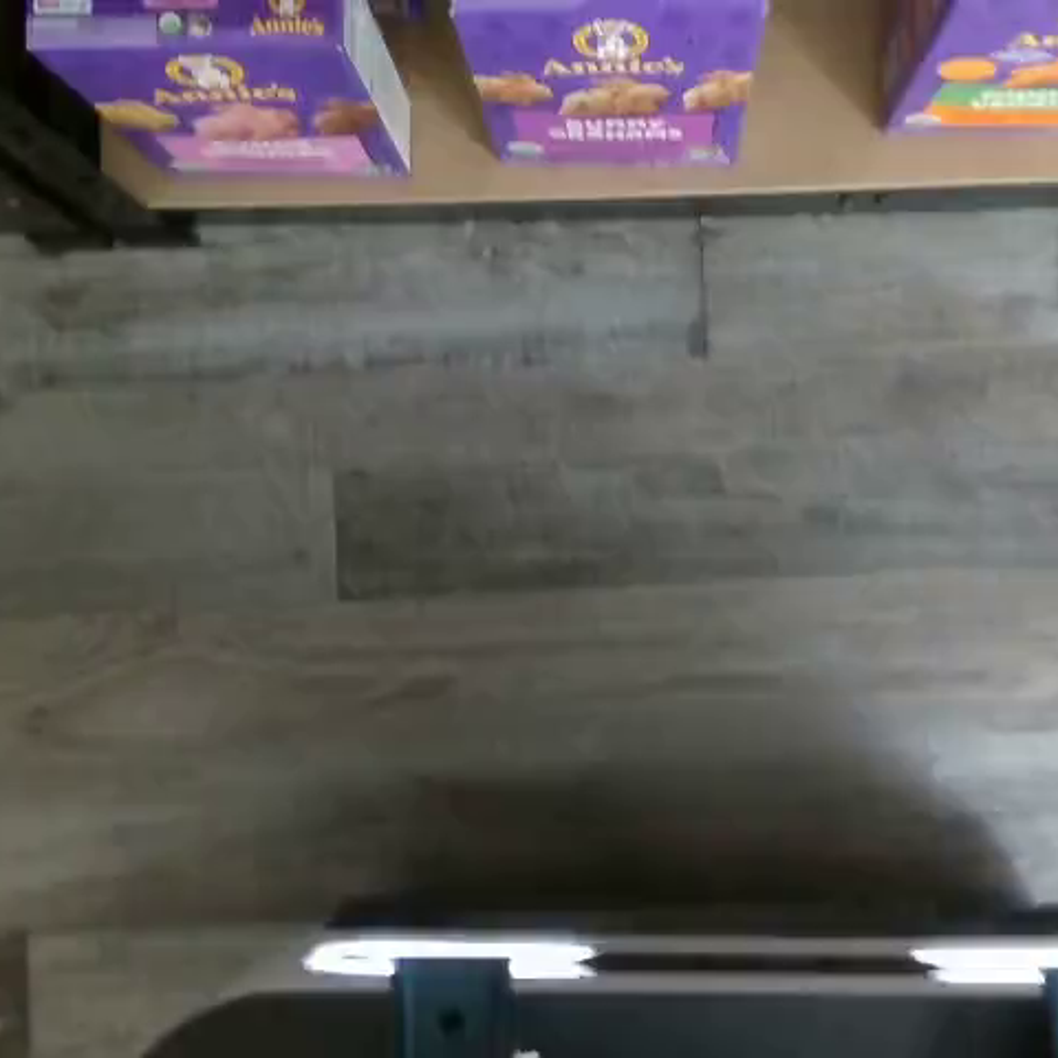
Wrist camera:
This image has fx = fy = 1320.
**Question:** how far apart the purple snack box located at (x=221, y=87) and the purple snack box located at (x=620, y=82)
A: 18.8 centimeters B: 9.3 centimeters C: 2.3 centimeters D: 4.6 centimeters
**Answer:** A

